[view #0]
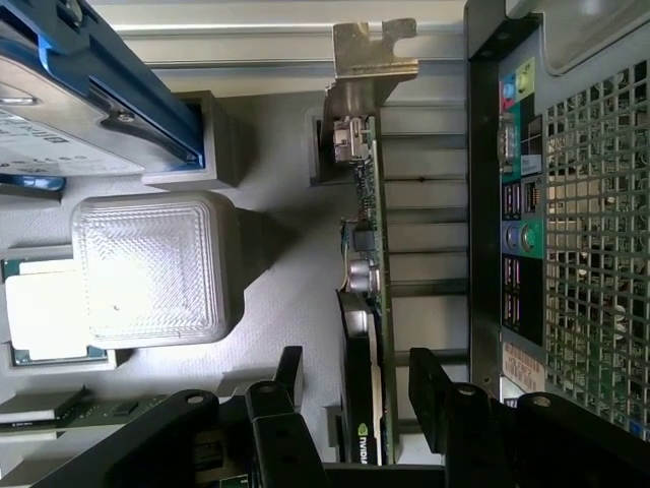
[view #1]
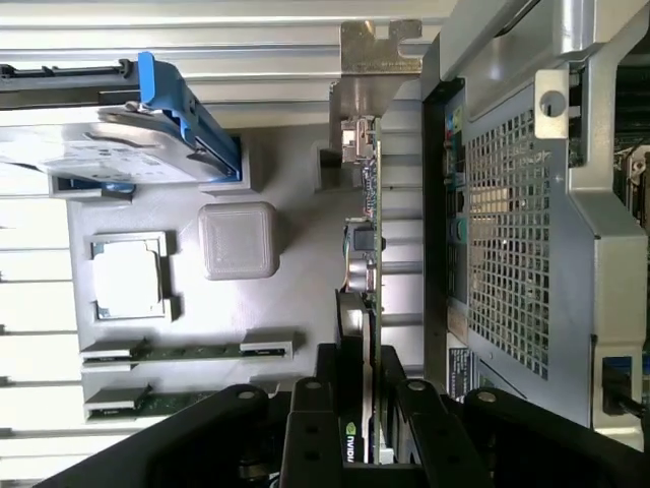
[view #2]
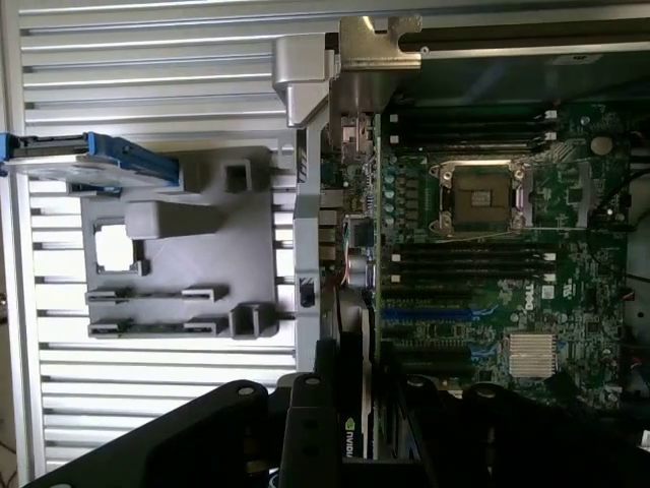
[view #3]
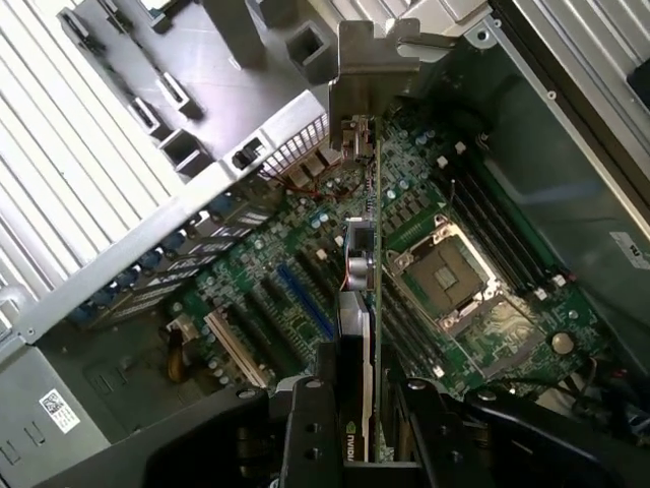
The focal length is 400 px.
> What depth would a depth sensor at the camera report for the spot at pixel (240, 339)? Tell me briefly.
38.0 centimetres, roughly.
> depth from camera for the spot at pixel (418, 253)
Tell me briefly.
Somewhere near 36.8 centimetres.
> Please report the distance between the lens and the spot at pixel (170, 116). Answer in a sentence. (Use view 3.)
Its depth is about 39.5 centimetres.
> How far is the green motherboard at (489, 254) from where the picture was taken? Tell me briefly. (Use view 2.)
39.8 centimetres or so.
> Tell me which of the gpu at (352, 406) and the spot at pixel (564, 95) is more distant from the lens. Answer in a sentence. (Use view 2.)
That would be the spot at pixel (564, 95).
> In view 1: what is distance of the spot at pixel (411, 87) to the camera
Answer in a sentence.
I'd say 29.1 centimetres.
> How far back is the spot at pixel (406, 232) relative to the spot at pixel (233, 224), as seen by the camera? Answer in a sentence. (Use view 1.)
It's 14.6 centimetres deeper.
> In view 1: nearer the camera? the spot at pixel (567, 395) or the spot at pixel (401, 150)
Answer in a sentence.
That's the spot at pixel (567, 395).
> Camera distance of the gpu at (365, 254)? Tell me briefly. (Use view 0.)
Roughly 14.3 centimetres.
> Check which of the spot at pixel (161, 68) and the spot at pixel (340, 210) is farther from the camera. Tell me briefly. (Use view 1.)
Farther: the spot at pixel (340, 210)
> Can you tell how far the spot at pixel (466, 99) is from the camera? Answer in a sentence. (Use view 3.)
Its depth is about 31.1 centimetres.
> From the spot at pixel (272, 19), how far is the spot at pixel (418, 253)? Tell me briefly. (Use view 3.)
Around 26.5 centimetres, point to point.
